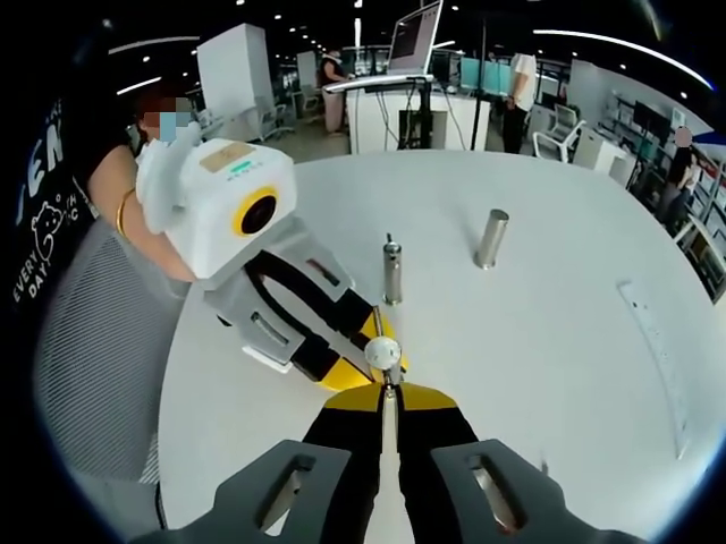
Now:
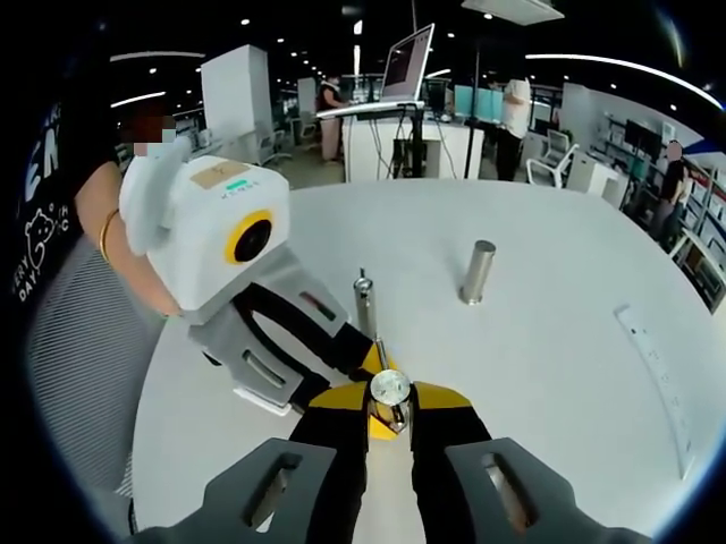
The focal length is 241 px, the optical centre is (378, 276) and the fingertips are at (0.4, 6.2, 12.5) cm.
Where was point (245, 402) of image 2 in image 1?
[252, 360]
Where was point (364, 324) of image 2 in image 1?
[388, 286]
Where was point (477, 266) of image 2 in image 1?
[491, 233]
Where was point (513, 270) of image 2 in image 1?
[523, 239]
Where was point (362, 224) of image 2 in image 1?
[376, 194]
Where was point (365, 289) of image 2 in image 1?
[395, 252]
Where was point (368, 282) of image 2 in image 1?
[397, 246]
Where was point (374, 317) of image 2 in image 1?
[400, 279]
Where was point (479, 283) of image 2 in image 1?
[492, 249]
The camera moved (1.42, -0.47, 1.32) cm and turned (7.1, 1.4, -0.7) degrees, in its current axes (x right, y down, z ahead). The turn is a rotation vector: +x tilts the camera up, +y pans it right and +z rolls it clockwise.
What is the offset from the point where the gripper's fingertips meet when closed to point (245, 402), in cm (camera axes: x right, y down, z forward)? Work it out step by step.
In image 1: (252, 360)
Lens distortion: too large to triangulate
Depth ~ 15.1 cm
Right of the camera ~ -10.5 cm
Down from the camera ~ 10.0 cm
From the fingertips = (right, down, depth) - fingertips = (-10.5, 10.0, 15.1) - (0.4, 6.2, 12.5) = (-10.9, 3.8, 2.6) cm
Between the fingers? no
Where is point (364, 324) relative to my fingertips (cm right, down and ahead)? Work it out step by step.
In image 1: (388, 286)
Lens distortion: small
Corrected for the turn = (388, 286) rotated by (-7.1, -1.4, 0.7) degrees = (382, 316)
Disparity in x = 382 - 364 = 18 px
Pixels from centre = 382 - 378 = 4 px
Depth = (focal length * move right - pixels from centre * move ahead) / disparity = (241 * 1.42 - 4 * 1.32) / 18 = (342.22 - 5.28) / 18 = 336.94 / 18 = 18.7 cm
Right of the camera = (x - centre x) * depth / focal length = (364 - 378) * 18.7 / 241 = -1.1 cm
Down from the camera = (y - centre y) * depth / focal length = (324 - 276) * 18.7 / 241 = 3.7 cm
From the fingertips = (right, down, depth) - fingertips = (-1.1, 3.7, 18.7) - (0.4, 6.2, 12.5) = (-1.5, -2.5, 6.2) cm
Between the fingers? no
